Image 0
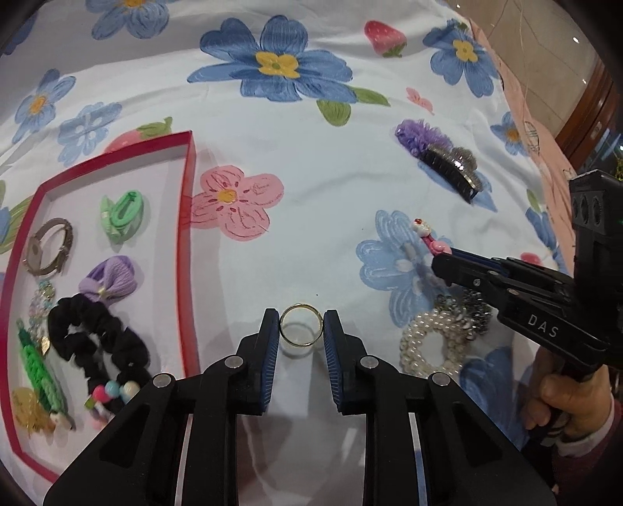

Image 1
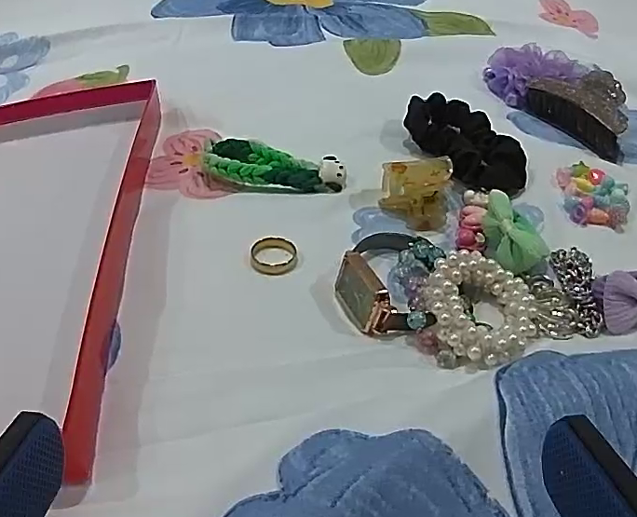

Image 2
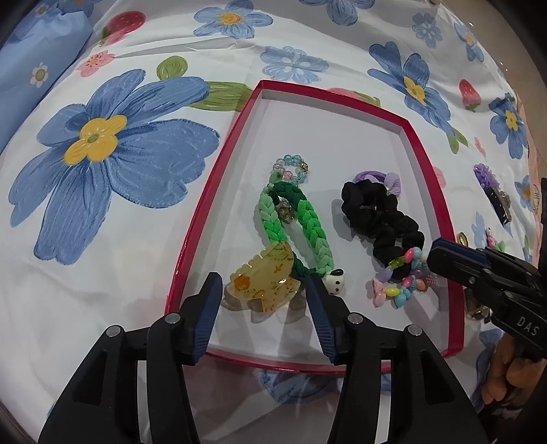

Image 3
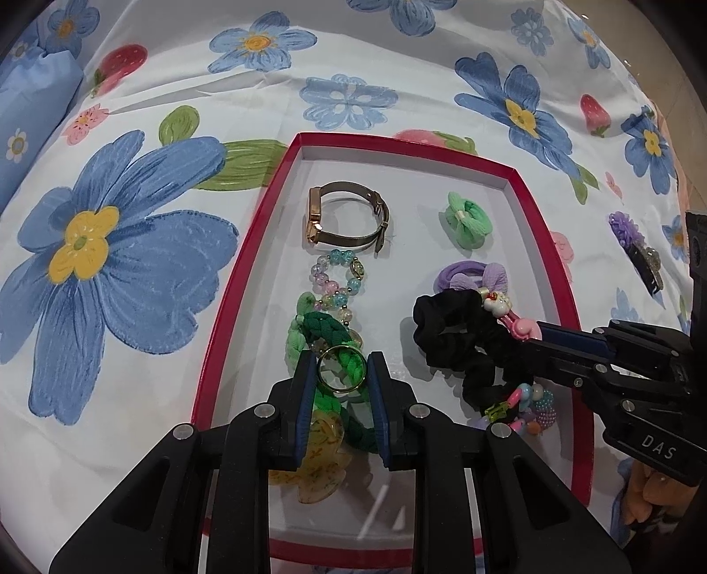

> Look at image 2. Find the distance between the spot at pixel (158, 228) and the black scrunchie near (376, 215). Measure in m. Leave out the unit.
0.161
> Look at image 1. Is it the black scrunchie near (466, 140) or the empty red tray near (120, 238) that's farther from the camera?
black scrunchie
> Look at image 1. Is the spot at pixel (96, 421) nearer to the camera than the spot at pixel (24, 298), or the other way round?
spot at pixel (96, 421)
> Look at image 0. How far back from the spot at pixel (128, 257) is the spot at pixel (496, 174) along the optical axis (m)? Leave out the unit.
0.192
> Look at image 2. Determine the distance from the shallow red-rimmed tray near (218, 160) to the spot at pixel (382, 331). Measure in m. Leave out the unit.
0.146
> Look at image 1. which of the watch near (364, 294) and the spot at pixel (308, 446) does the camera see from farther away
watch near (364, 294)
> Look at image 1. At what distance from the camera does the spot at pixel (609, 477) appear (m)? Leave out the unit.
0.085
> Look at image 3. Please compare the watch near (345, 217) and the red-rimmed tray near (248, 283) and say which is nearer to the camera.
red-rimmed tray
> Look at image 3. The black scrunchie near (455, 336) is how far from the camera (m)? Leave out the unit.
0.132
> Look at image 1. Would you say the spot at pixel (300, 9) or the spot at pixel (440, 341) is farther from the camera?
spot at pixel (300, 9)
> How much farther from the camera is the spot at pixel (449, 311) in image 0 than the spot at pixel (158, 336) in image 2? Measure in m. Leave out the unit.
0.097
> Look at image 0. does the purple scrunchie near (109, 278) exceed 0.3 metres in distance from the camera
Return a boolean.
false
